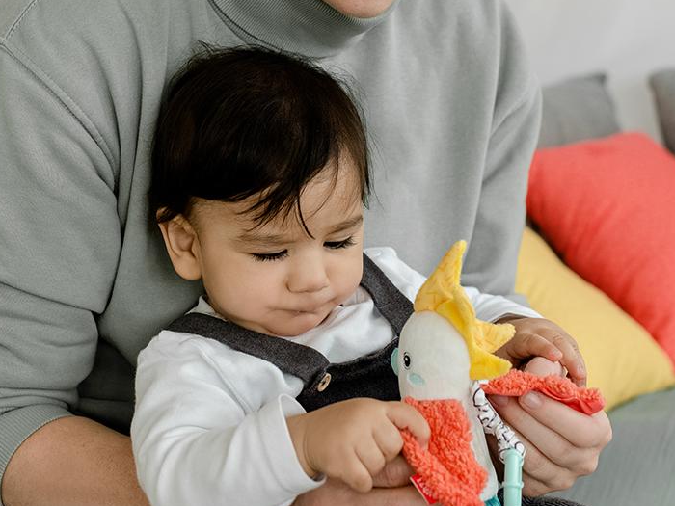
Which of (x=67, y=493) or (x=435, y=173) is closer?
(x=67, y=493)

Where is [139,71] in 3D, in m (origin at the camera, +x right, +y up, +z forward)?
(-0.17, 0.15, 1.11)

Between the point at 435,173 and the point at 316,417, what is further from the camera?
the point at 435,173

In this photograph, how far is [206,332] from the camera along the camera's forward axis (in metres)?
1.04

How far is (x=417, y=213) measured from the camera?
50.1 inches

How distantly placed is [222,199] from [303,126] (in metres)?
0.09

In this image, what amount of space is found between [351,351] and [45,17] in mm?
375

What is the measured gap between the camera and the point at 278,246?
3.34 feet

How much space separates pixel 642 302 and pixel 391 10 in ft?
3.33

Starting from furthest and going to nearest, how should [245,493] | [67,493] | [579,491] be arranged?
1. [579,491]
2. [67,493]
3. [245,493]

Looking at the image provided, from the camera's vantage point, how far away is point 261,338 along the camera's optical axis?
3.40 ft

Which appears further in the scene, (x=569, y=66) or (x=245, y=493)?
(x=569, y=66)

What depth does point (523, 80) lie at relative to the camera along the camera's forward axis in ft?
4.46

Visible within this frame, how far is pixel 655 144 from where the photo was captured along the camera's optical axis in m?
2.32

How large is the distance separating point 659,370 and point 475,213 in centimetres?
83

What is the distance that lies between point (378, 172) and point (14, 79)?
352 millimetres

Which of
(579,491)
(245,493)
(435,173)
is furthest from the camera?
(579,491)

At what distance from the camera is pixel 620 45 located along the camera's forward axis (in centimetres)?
245

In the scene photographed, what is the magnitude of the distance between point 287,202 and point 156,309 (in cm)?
21

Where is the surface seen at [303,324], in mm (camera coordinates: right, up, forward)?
(-27, -58, 1050)

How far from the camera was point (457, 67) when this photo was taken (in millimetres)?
1306

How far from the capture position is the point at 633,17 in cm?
243

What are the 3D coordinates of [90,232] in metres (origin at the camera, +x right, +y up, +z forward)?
(-0.21, 0.02, 1.09)
